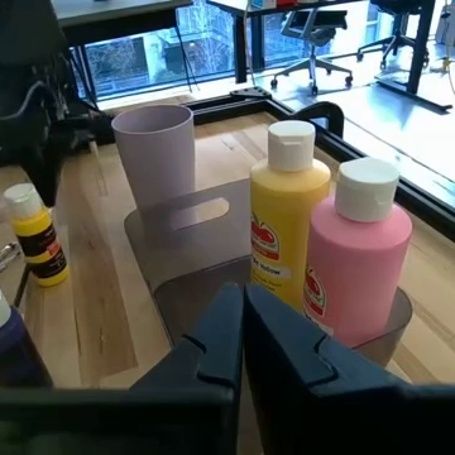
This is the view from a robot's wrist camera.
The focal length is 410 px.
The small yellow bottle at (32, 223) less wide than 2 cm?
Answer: no
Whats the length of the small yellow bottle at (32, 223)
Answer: 10.2 cm
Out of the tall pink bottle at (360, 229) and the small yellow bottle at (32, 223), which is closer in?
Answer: the tall pink bottle
